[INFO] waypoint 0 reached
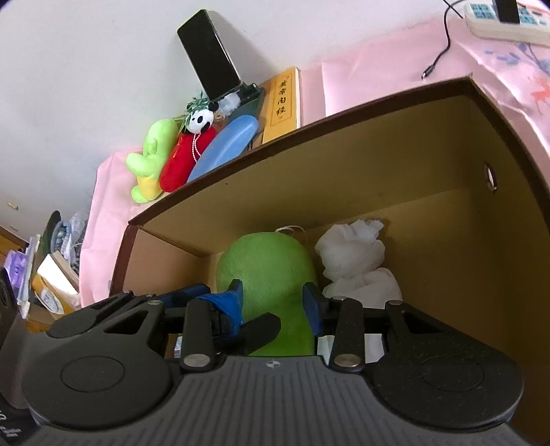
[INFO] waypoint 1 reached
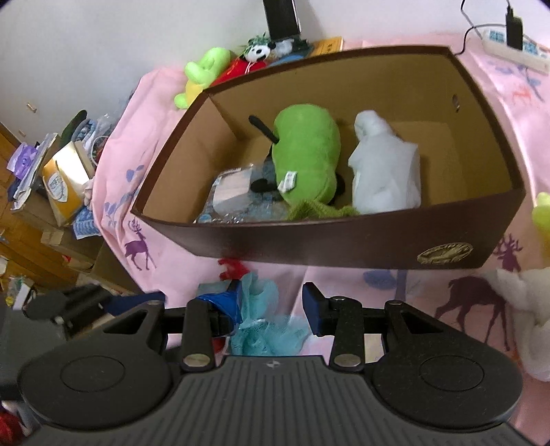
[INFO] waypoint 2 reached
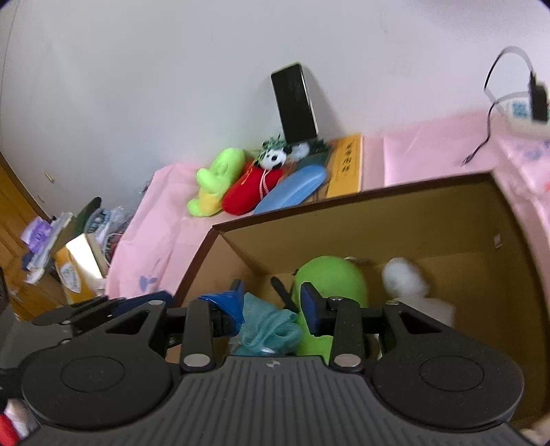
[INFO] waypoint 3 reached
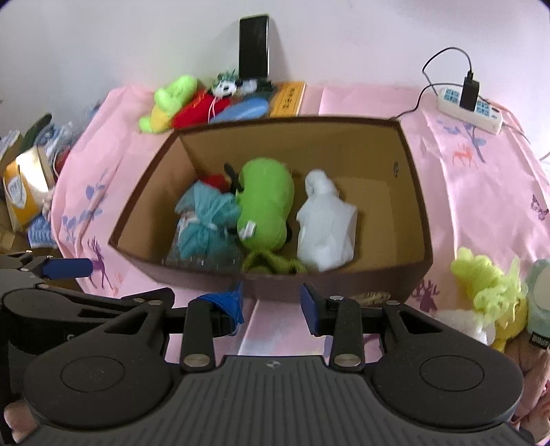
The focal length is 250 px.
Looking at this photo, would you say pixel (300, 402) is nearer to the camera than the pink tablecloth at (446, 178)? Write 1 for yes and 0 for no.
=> 1
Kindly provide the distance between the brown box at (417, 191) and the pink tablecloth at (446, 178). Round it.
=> Roughly 19 centimeters in a straight line.
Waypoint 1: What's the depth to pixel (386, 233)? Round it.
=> Depth: 14 centimeters.
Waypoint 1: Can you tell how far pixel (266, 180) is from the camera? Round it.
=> Depth: 28 centimeters.
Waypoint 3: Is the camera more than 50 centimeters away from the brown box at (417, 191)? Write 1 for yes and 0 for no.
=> 0
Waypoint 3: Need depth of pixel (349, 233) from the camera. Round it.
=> Looks like 27 centimeters.
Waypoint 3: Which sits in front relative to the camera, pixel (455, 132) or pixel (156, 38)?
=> Should be pixel (455, 132).
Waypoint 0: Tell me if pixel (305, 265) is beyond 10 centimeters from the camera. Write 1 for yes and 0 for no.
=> 1
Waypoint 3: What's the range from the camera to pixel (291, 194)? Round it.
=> I'd say 32 centimeters.
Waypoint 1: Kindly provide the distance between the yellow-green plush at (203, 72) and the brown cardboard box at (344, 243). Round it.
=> Somewhere around 52 centimeters.
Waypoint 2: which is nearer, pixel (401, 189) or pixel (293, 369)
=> Pixel (293, 369) is in front.
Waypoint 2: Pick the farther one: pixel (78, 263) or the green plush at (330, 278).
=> My answer is pixel (78, 263).
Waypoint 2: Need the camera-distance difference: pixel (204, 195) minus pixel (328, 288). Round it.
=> Depth difference is 33 centimeters.
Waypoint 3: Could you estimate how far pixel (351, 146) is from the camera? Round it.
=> Maybe 33 centimeters.
